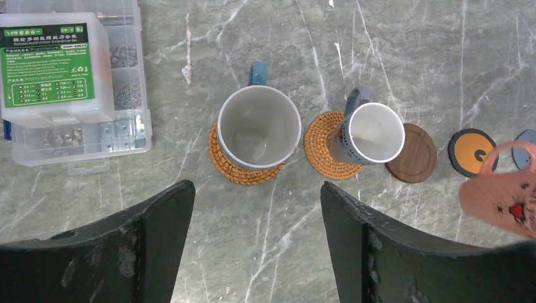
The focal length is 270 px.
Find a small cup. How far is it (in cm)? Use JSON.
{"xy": [367, 138], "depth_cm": 35.2}
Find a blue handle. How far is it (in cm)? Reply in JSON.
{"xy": [359, 94], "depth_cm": 32.8}
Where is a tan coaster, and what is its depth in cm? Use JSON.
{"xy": [334, 170], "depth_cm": 38.1}
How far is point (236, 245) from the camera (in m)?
0.348
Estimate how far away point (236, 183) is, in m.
0.360
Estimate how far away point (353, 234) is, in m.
0.095
